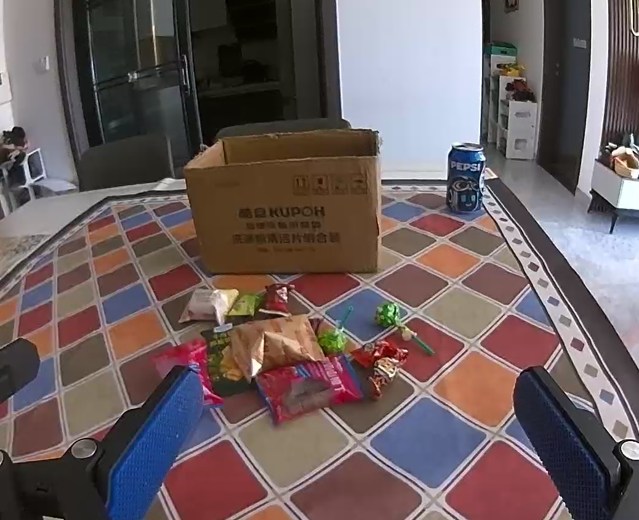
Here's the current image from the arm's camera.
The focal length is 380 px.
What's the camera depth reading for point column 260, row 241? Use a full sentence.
By my estimate, point column 260, row 241 is 463 millimetres from the camera.

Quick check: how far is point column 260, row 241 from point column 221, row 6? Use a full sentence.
The distance from point column 260, row 241 to point column 221, row 6 is 3734 millimetres.

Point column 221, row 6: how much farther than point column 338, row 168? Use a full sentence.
The range offset of point column 221, row 6 beyond point column 338, row 168 is 2683 millimetres.

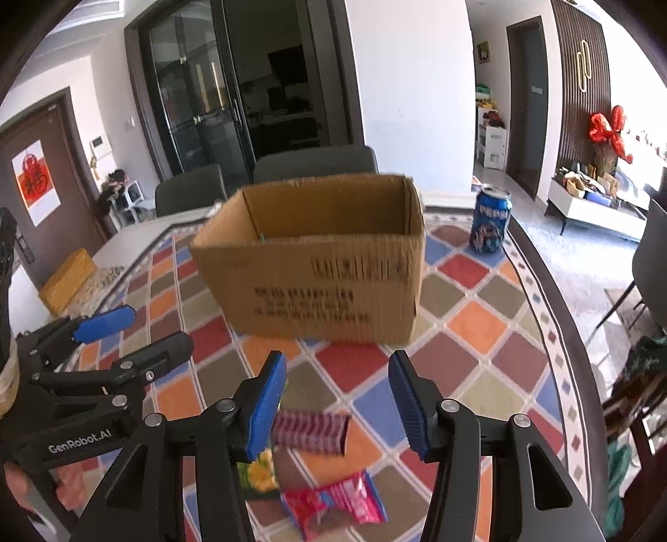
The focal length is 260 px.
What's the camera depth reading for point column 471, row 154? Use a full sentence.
By my estimate, point column 471, row 154 is 1116 millimetres from the camera.

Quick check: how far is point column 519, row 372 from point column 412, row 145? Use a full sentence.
The distance from point column 519, row 372 to point column 412, row 145 is 1264 millimetres.

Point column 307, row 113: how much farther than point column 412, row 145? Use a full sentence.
The range offset of point column 307, row 113 beyond point column 412, row 145 is 1538 millimetres.

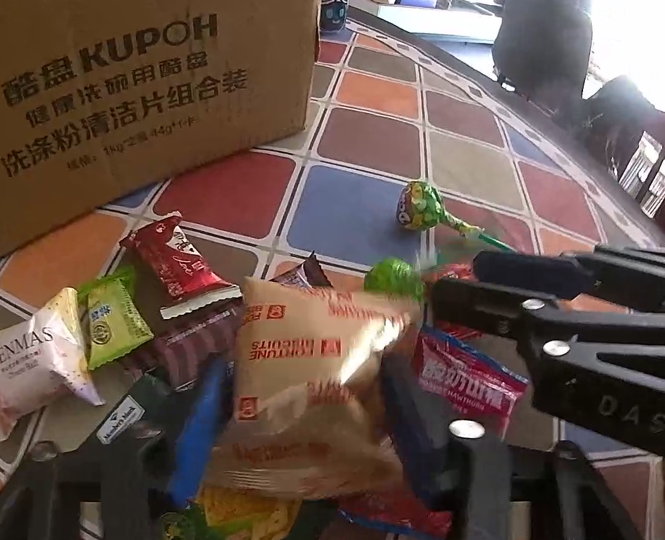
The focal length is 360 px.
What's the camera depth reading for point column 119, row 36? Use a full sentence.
By my estimate, point column 119, row 36 is 109 millimetres from the camera.

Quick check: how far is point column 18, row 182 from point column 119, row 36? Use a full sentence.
The distance from point column 18, row 182 to point column 119, row 36 is 86 millimetres.

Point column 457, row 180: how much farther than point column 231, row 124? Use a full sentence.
The range offset of point column 457, row 180 beyond point column 231, row 124 is 38 millimetres.

